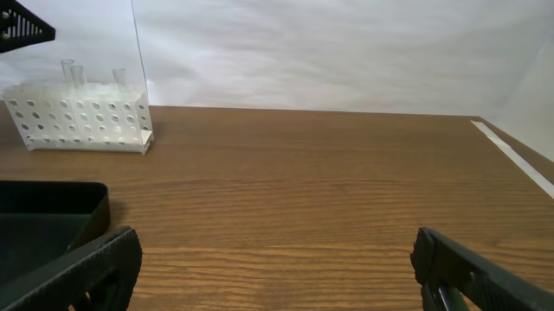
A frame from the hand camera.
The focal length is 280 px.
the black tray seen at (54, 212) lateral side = Left.
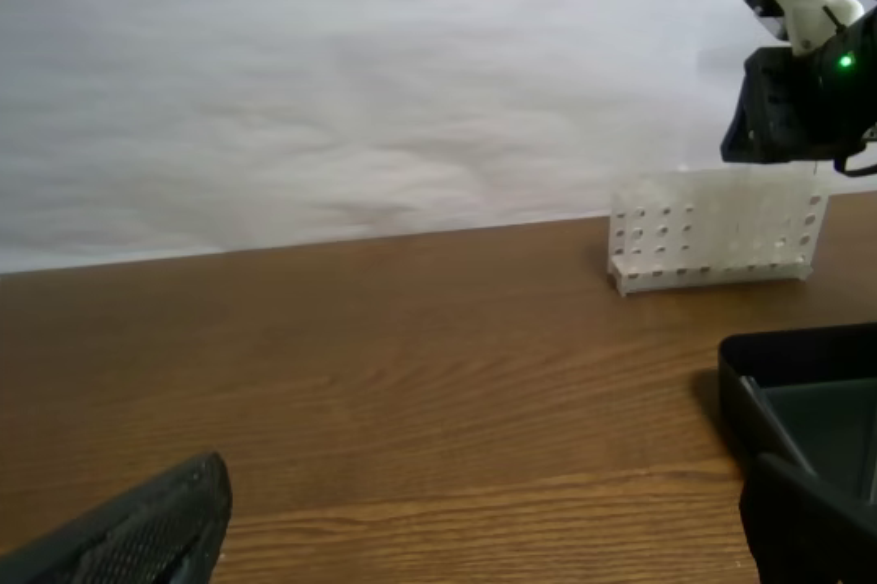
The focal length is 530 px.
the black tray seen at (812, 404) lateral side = Right.
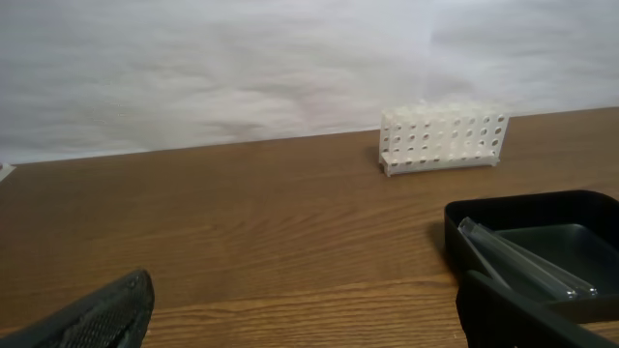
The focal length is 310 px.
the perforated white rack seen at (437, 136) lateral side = Right.
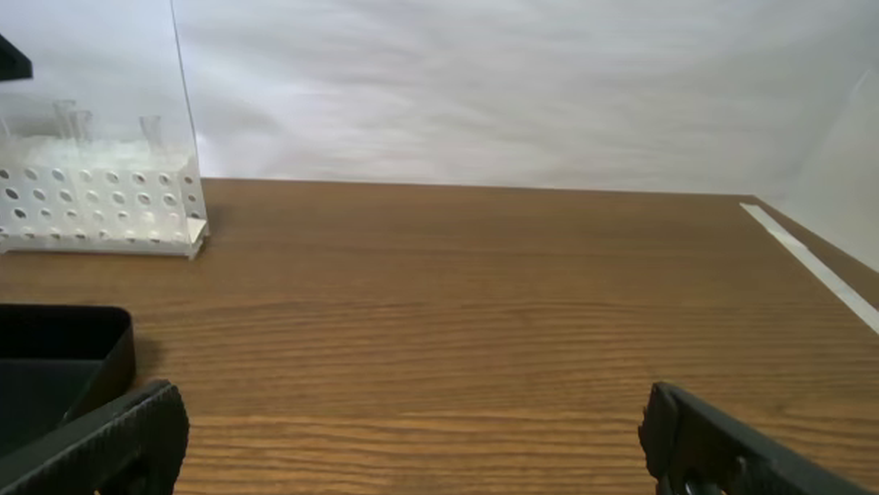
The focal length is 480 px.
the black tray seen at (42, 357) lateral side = Left.
